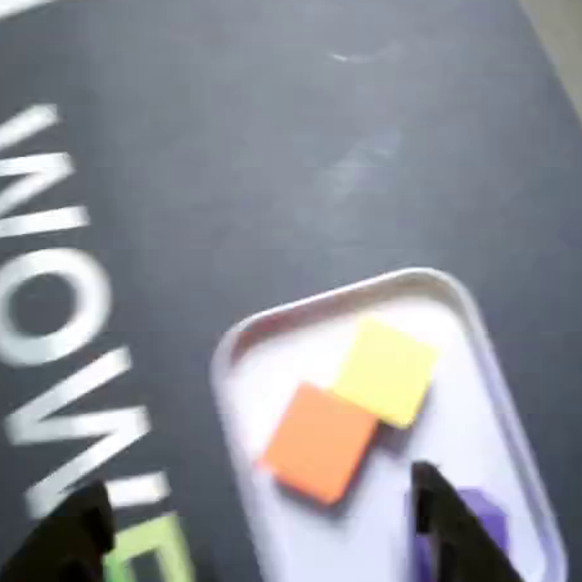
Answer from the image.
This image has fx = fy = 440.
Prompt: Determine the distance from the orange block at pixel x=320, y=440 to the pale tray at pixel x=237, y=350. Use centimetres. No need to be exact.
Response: 4 centimetres

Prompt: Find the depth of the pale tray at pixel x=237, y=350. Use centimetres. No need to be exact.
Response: 15 centimetres

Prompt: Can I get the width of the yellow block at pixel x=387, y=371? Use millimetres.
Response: 25 millimetres

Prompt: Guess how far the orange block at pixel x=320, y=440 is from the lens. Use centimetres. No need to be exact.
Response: 13 centimetres

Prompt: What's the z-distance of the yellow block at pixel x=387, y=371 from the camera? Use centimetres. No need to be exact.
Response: 13 centimetres

